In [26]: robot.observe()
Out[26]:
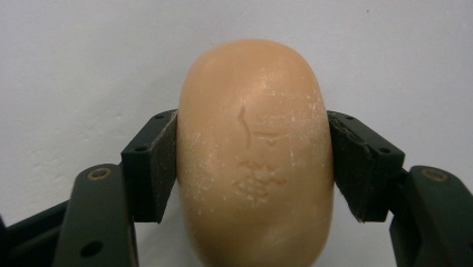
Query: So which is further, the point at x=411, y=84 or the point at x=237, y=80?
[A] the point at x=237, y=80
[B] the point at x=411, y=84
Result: [B] the point at x=411, y=84
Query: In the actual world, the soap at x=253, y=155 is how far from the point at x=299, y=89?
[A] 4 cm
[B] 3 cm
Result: [B] 3 cm
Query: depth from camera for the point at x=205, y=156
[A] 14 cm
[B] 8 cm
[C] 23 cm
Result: [B] 8 cm
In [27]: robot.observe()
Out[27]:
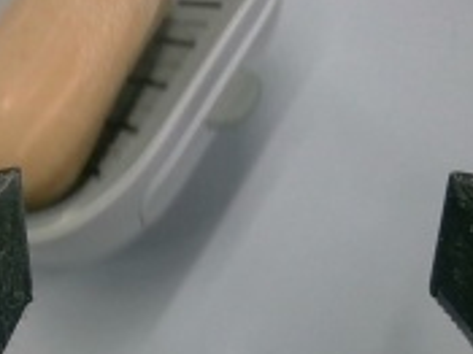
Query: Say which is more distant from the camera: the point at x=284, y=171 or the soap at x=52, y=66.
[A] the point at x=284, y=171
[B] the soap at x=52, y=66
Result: [A] the point at x=284, y=171
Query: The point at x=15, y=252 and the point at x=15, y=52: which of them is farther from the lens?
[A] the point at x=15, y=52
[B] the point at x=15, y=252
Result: [A] the point at x=15, y=52
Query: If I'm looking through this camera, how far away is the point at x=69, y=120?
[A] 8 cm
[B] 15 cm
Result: [B] 15 cm
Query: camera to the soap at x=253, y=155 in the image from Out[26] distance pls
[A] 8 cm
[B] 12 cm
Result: [A] 8 cm
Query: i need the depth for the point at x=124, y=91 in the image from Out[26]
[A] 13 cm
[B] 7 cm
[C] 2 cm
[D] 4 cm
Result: [A] 13 cm
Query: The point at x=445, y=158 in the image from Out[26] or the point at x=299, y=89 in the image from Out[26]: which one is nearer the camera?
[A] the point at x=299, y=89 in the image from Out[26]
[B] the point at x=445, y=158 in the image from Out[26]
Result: [A] the point at x=299, y=89 in the image from Out[26]
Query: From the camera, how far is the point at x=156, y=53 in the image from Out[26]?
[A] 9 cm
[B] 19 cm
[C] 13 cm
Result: [C] 13 cm
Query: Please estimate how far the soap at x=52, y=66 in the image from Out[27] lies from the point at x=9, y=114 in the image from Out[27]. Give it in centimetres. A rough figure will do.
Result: 2 cm
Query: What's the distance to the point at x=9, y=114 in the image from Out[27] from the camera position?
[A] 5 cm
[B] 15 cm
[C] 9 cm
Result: [B] 15 cm
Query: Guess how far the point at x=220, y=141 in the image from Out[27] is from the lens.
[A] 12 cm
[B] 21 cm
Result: [B] 21 cm
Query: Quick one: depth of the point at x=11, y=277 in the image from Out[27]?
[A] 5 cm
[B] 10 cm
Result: [B] 10 cm
